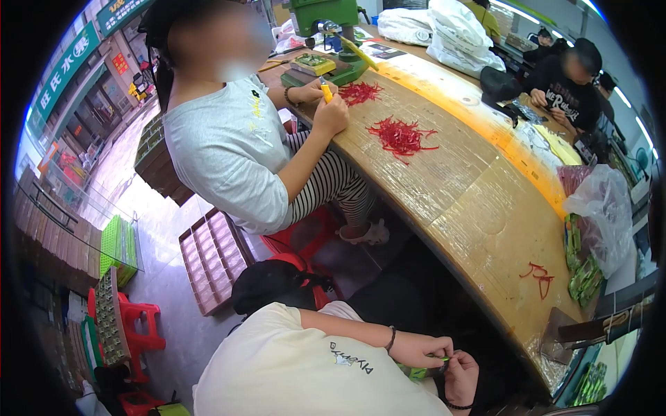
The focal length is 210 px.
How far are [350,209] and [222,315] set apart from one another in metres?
1.06

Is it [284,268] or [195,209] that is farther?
[195,209]

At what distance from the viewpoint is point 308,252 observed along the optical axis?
1042mm

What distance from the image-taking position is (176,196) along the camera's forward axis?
2.488ft

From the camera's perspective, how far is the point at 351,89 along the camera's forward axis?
56.9 cm

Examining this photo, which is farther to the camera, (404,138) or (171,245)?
(171,245)

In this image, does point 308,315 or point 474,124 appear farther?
point 474,124

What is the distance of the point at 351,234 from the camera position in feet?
3.15

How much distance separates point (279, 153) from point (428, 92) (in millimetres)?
478

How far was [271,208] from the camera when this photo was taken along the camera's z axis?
1.480 ft

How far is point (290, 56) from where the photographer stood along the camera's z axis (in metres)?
0.78

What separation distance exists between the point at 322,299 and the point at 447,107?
0.74 m

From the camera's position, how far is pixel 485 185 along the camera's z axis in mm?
378

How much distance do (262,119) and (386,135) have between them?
0.29 metres

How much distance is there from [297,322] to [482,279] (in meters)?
0.34

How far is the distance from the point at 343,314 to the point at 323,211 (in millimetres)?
822

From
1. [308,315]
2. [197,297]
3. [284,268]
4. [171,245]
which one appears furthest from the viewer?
[171,245]

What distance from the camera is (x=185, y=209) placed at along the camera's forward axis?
157.5 centimetres

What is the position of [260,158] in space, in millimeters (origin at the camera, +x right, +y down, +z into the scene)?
(-176, -124, 431)

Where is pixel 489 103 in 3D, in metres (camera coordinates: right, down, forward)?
(0.479, -0.363, 0.493)

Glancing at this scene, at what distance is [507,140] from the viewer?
427 millimetres

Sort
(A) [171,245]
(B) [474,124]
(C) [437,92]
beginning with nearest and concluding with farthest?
(B) [474,124]
(C) [437,92]
(A) [171,245]

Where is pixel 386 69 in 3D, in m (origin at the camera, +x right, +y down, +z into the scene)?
(0.160, -0.525, 0.625)
